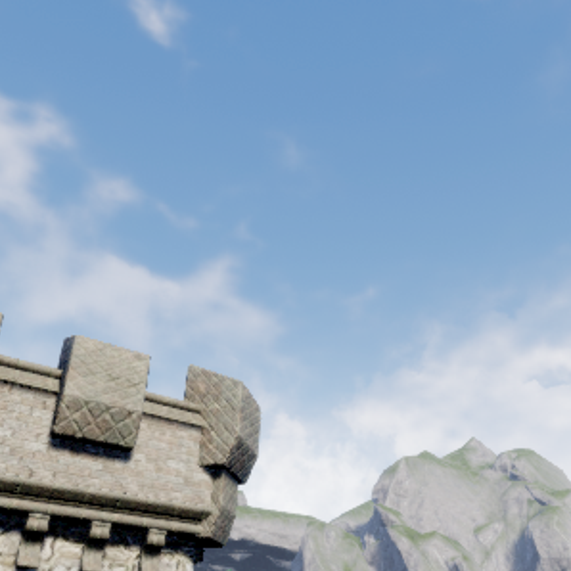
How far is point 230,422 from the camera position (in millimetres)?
12103

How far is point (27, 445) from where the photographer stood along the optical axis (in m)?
10.4

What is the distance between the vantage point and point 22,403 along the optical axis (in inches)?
424

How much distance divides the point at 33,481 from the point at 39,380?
183cm

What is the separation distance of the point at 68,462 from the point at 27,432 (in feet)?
2.68

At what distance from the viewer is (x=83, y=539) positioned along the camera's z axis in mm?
10481

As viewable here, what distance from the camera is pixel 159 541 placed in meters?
10.7

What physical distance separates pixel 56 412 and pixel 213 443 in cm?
292

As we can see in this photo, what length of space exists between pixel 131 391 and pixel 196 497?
7.65ft

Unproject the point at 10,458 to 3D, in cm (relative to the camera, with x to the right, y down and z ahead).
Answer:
(-447, 295, 1019)

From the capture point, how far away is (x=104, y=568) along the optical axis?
34.1 ft

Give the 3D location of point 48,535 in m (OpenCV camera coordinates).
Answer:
(-4.01, 4.34, 10.26)

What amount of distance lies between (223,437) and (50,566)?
373 cm

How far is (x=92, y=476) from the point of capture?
35.0 ft

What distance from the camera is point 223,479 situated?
38.4 feet

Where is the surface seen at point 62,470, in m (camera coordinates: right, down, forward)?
(-3.78, 3.26, 10.48)

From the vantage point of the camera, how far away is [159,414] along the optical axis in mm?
11816
